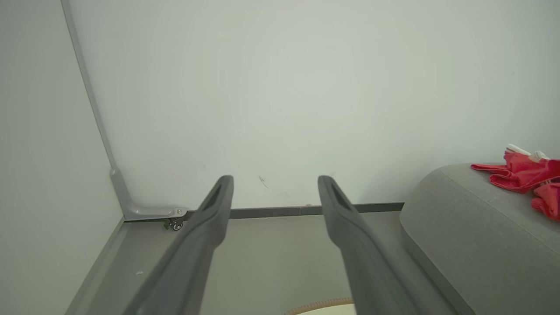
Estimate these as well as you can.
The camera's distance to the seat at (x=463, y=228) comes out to 52.2 centimetres.
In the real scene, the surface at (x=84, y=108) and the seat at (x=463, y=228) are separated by 108.9 centimetres, point to point.
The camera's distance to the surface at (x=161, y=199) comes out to 81.9 centimetres.
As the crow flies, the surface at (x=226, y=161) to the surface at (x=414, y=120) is 70.6 centimetres.
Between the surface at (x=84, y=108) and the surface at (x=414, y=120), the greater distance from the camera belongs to the surface at (x=414, y=120).
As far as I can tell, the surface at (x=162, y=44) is 58.8 centimetres from the camera.
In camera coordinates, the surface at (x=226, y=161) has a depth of 77.5 centimetres.
